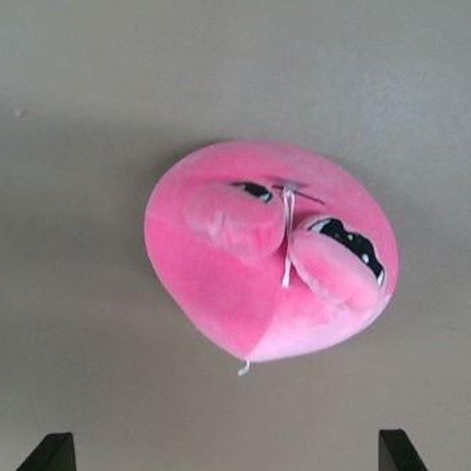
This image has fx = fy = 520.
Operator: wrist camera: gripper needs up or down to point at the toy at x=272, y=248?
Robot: up
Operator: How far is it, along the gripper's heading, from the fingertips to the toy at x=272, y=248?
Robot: roughly 11.3 centimetres
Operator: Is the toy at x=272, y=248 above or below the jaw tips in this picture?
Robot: above
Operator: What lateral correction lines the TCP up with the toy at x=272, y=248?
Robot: 1.8 centimetres to the right
